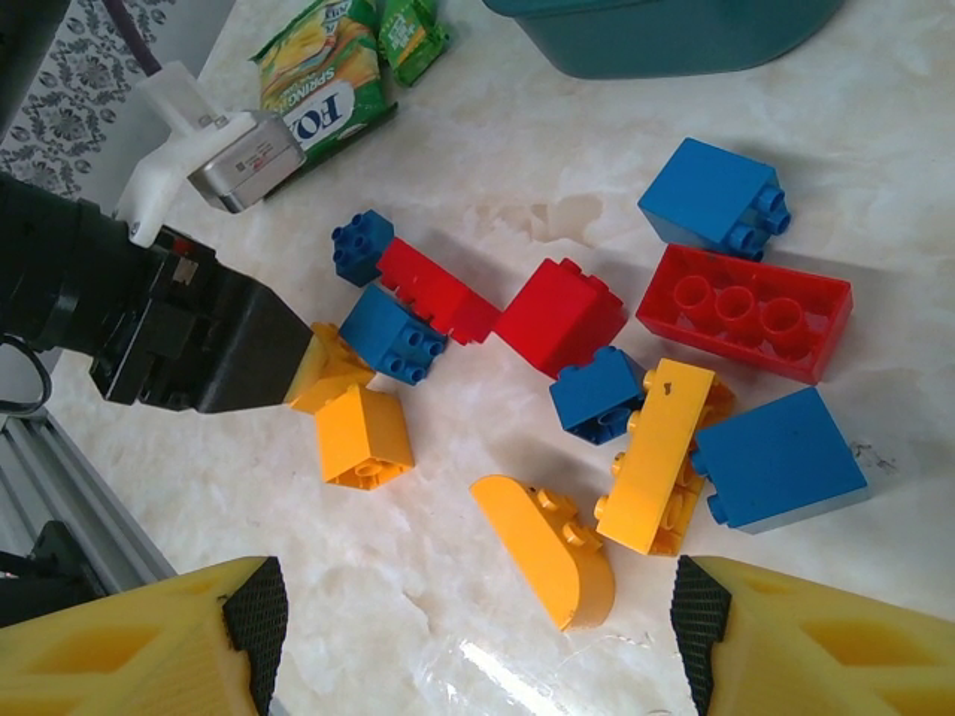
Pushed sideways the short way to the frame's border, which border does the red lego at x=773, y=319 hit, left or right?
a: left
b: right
b: right
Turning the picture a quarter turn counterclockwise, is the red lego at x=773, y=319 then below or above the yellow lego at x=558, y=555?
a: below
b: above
b: above
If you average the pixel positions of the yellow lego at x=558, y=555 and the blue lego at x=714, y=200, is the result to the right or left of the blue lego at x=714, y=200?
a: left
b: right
a: left
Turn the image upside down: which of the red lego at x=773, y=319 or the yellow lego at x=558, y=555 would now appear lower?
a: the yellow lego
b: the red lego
b: the red lego
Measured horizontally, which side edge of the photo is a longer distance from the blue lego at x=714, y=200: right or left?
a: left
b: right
a: left
